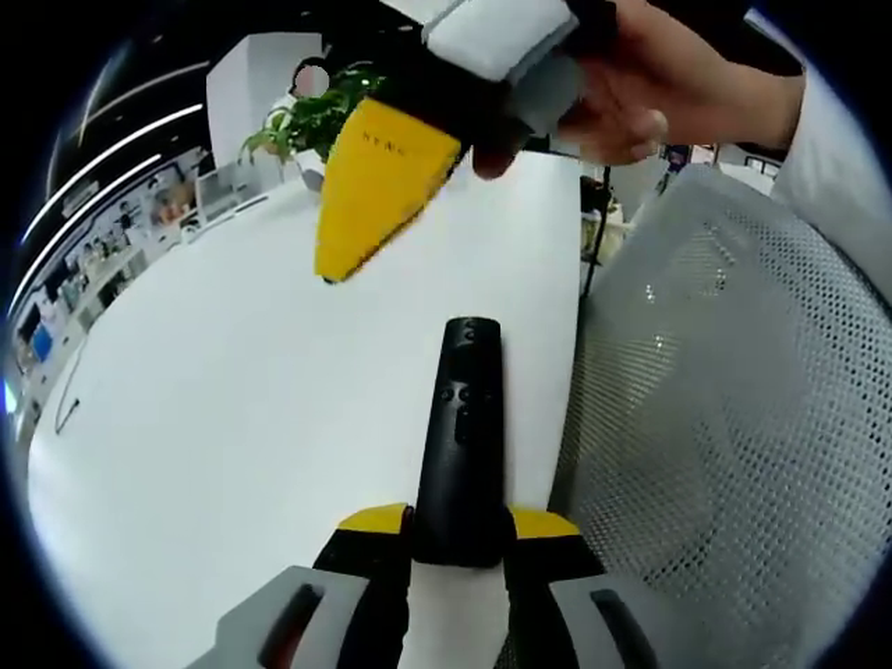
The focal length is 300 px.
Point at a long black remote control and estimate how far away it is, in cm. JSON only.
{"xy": [460, 521], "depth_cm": 10.0}
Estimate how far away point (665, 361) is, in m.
0.134
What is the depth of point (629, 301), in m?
0.179
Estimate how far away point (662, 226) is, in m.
0.159
